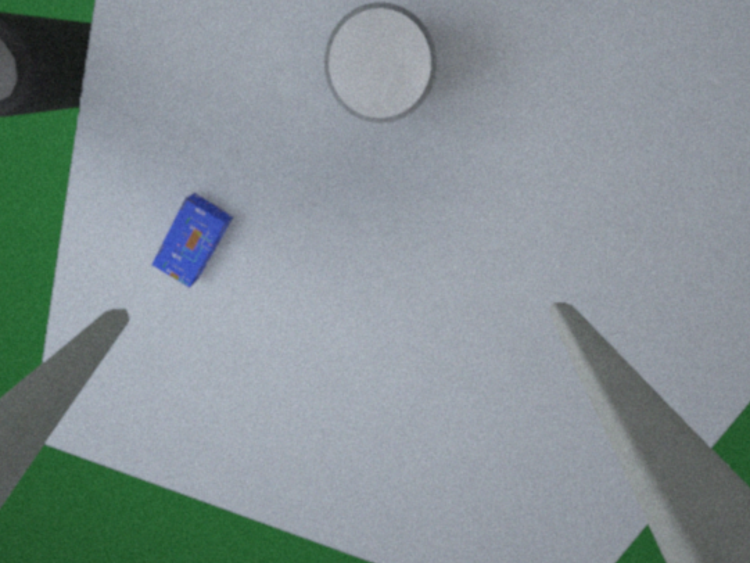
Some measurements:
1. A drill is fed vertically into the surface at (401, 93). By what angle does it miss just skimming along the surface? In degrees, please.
90
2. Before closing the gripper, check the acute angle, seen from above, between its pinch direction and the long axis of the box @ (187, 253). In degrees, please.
56
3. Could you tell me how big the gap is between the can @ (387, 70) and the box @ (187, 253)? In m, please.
0.169
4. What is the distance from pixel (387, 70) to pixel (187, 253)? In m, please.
0.274
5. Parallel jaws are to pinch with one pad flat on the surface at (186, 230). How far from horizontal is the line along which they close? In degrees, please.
90
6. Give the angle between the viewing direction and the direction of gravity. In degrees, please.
25
